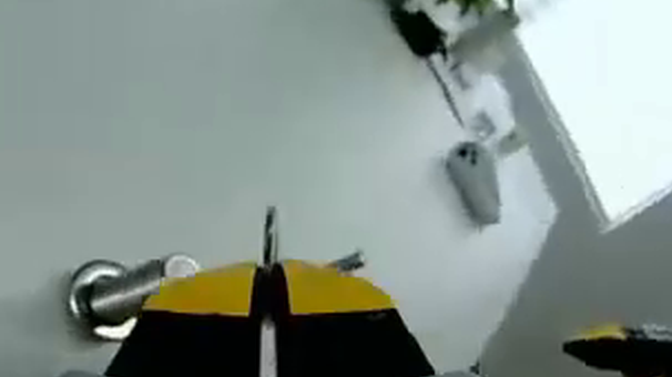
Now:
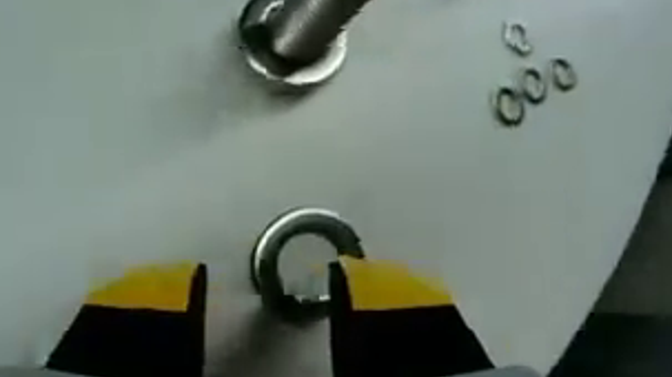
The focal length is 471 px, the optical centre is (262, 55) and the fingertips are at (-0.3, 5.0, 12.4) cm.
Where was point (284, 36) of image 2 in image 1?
[103, 300]
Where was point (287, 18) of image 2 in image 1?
[110, 291]
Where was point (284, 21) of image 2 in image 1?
[107, 291]
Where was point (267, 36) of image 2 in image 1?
[90, 294]
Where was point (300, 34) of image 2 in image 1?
[116, 305]
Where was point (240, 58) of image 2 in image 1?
[64, 299]
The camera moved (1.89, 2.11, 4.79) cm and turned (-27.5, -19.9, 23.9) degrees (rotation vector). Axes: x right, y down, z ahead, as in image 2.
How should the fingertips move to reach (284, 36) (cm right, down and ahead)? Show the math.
Match in image 1: (103, 300)
Lens distortion: too large to triangulate
Depth by eye ≈ 14.0 cm
Right of the camera = (x − centre x) × depth / focal length = (284 − 262) × 14.0 / 471 = 0.7 cm
Down from the camera = (y − centre y) × depth / focal length = (36 − 55) × 14.0 / 471 = -0.6 cm
From the fingertips = (right, down, depth) − fingertips = (0.7, -0.6, 14.0) − (-0.3, 5.0, 12.4) = (1.0, -5.6, 1.6) cm
Would the fingertips close on that exact spot? no
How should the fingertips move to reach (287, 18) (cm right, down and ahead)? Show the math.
Match in image 1: (110, 291)
Lens distortion: too large to triangulate
Depth by eye ≈ 13.5 cm
Right of the camera = (x − centre x) × depth / focal length = (287 − 262) × 13.5 / 471 = 0.7 cm
Down from the camera = (y − centre y) × depth / focal length = (18 − 55) × 13.5 / 471 = -1.1 cm
From the fingertips = (right, down, depth) − fingertips = (0.7, -1.1, 13.5) − (-0.3, 5.0, 12.4) = (1.0, -6.1, 1.1) cm
Would the fingertips close on that exact spot? no
